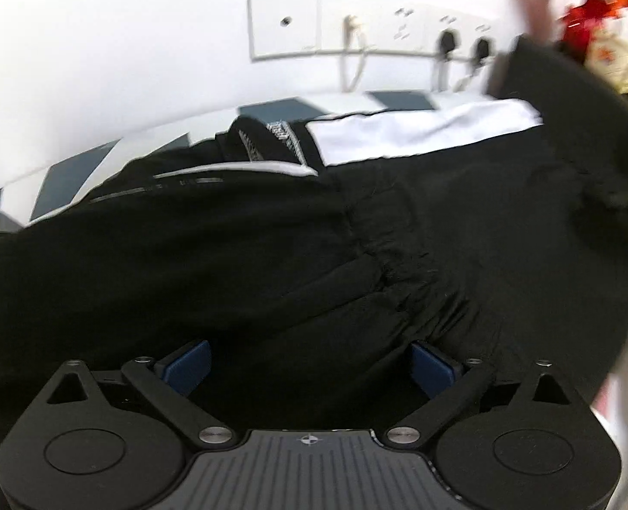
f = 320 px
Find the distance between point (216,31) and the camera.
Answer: Point (216,31) sits about 311 mm away.
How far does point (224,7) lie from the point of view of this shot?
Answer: Looks like 290 mm.
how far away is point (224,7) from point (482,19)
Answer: They're about 400 mm apart.
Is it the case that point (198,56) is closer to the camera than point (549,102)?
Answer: yep
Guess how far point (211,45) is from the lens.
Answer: Somewhere near 322 mm.
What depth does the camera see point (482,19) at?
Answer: Roughly 365 mm from the viewpoint.
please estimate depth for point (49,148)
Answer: It's roughly 318 mm from the lens.
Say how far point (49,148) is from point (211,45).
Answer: About 268 mm.
